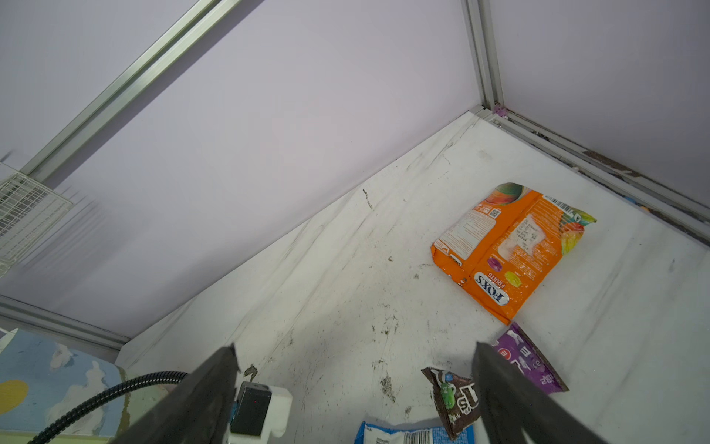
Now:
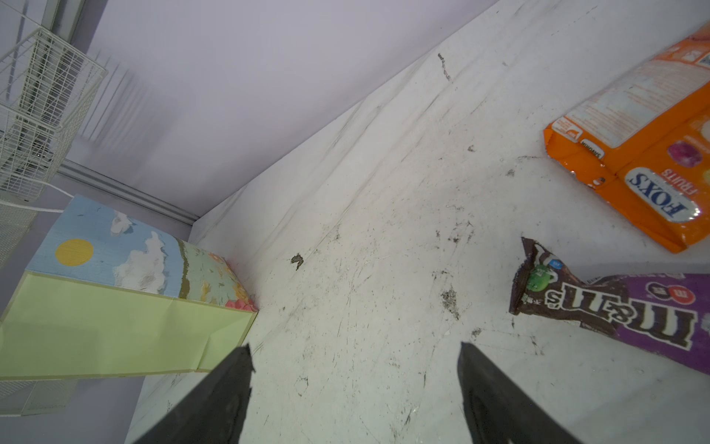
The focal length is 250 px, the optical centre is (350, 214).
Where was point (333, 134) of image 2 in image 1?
[285, 247]
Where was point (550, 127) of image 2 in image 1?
[433, 245]
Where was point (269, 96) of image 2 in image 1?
[228, 217]
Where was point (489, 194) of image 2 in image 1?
[404, 293]
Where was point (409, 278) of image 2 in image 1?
[354, 371]
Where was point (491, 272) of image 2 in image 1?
[412, 355]
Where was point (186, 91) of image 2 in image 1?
[149, 216]
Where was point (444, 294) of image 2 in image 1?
[382, 381]
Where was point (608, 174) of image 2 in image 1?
[466, 276]
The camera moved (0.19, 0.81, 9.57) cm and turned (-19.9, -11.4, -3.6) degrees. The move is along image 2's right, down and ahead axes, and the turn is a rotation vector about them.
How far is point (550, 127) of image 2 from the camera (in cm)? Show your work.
Match in image 1: (433, 245)
Lens distortion: small
Corrected for the turn = (433, 245) rotated by (19.9, 11.4, 3.6) degrees = (496, 163)
Disparity in x = 496 − 550 = -54 px
Pixels from centre = 496 − 350 = 146 px
Depth = (focal length × move right − pixels from centre × move ahead) ÷ disparity = (250 × 0.19 − 146 × 9.57) ÷ (-54) = (47.5 − 1397.22) ÷ (-54) = -1349.72 ÷ (-54) = 25.0 cm
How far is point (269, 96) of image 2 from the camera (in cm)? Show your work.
Match in image 1: (228, 217)
Lens distortion: small, but non-square pixels can throw off triangulation
Estimated depth ≈ 51.1 cm
